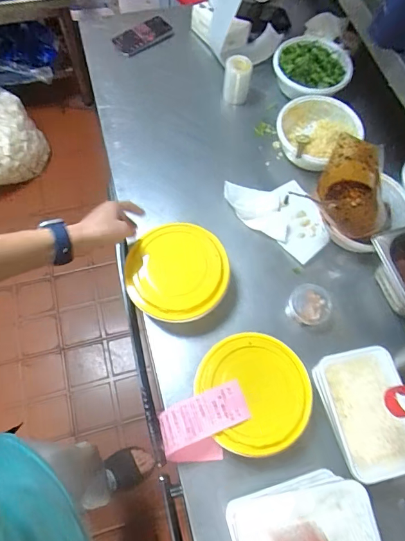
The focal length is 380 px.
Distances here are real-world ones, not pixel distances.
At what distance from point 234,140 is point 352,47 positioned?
0.353 m

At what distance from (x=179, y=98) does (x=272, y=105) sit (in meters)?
0.215

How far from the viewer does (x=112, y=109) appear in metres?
0.836

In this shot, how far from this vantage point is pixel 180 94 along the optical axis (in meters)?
0.853

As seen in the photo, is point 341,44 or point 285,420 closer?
point 285,420

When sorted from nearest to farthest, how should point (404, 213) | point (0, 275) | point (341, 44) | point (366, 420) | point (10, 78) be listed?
1. point (0, 275)
2. point (366, 420)
3. point (404, 213)
4. point (341, 44)
5. point (10, 78)

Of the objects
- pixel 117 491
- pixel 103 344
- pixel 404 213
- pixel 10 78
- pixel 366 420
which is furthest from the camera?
pixel 10 78

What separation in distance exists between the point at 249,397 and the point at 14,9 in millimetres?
1662

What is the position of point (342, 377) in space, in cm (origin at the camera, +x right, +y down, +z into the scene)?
(20.4, 15.5, 56.1)

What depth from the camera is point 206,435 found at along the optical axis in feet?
1.727

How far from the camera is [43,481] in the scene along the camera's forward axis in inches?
17.06

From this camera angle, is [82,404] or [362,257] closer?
[362,257]

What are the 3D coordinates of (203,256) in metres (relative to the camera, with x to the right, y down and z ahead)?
(0.002, -0.024, 0.629)

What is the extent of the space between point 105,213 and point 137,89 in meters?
0.444

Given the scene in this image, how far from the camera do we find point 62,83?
6.103ft

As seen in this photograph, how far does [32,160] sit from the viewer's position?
1.670 m

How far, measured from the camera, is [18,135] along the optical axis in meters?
1.590

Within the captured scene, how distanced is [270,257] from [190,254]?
0.596 feet

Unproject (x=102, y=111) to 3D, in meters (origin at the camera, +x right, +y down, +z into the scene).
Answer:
(-0.216, -0.343, 0.832)

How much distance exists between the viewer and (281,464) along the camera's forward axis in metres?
0.581

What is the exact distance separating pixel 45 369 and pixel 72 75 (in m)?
1.314

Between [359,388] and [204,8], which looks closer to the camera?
[359,388]

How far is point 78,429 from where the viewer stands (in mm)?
1305
